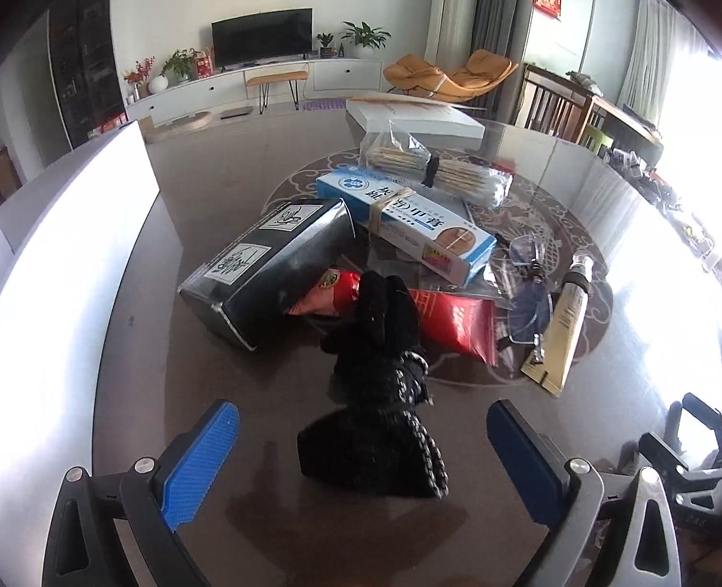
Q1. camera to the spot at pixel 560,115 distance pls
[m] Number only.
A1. 1.553

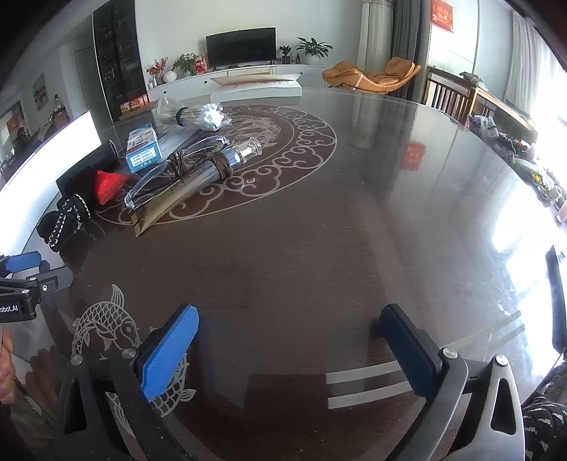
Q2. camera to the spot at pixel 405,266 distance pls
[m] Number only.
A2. 0.134

